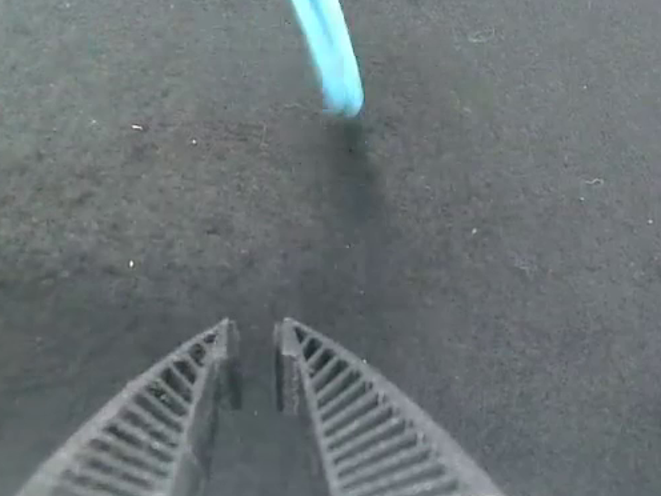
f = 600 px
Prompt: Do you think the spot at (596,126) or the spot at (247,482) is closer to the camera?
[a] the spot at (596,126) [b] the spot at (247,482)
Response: [b]

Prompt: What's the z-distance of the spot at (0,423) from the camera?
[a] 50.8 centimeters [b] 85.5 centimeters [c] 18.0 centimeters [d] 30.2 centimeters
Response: [c]

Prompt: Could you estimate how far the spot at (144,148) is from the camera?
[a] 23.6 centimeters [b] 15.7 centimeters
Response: [a]

